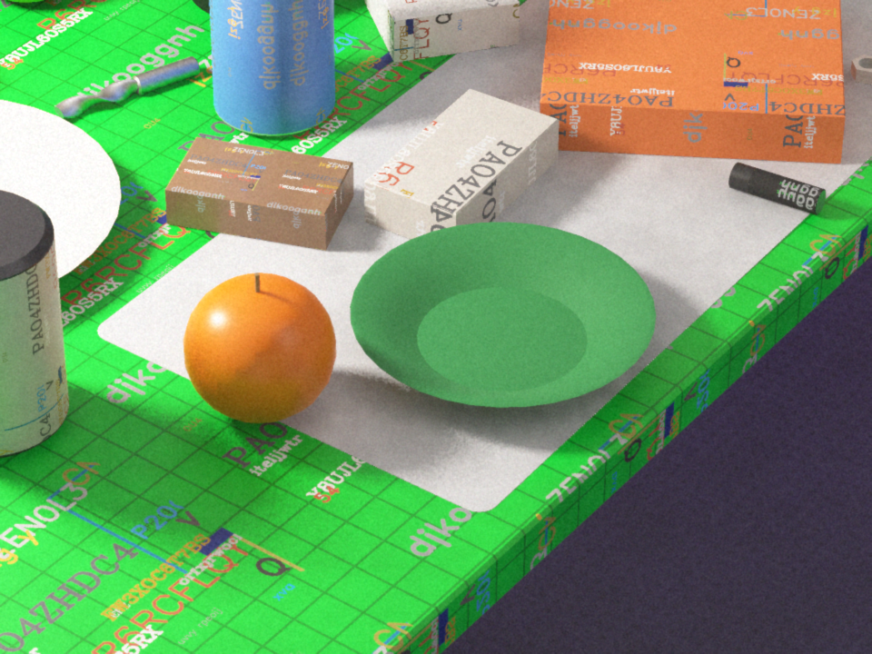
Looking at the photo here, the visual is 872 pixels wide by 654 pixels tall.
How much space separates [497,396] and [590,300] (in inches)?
3.63

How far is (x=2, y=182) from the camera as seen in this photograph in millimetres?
1675

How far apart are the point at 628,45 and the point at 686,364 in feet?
0.80

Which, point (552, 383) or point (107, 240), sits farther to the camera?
point (107, 240)

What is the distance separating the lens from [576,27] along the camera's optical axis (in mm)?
1747

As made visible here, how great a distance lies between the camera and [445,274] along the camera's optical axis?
1.60 metres

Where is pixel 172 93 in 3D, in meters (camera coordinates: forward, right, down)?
(1.751, -0.145, -0.128)

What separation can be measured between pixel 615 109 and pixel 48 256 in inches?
14.45

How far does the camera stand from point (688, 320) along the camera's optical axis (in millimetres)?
1589

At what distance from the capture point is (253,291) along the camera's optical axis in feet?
4.91

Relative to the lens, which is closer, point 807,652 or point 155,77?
point 155,77

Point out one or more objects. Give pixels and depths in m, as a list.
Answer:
- plate (502,314): 1.586 m
- box (260,193): 1.635 m

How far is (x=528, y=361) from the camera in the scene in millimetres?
1556

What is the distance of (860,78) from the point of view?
1760 mm

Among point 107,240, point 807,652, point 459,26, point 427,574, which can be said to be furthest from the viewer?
point 807,652

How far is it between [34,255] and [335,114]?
32.4 centimetres

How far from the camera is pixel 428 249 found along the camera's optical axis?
1606mm

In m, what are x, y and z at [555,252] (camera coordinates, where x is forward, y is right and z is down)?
(1.608, 0.060, -0.037)
